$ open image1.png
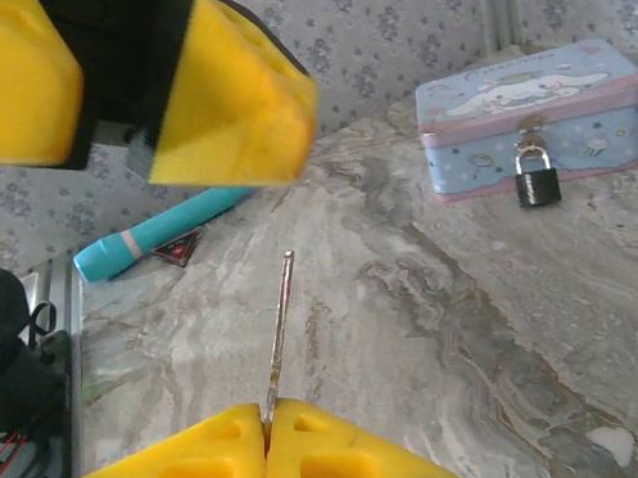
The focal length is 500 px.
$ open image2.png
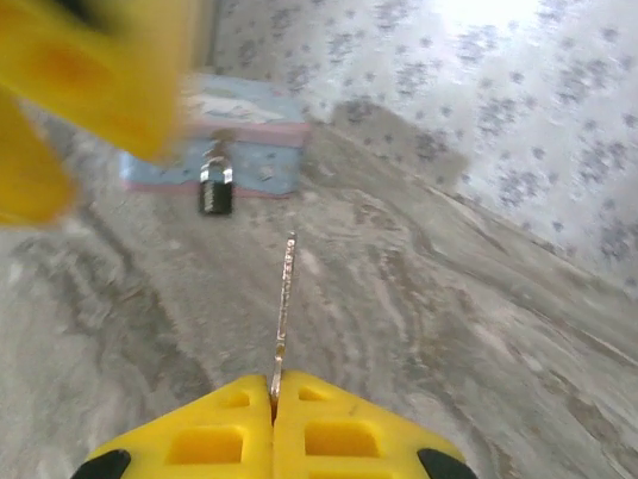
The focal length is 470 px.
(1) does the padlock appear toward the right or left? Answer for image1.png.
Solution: right
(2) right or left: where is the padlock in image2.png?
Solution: left
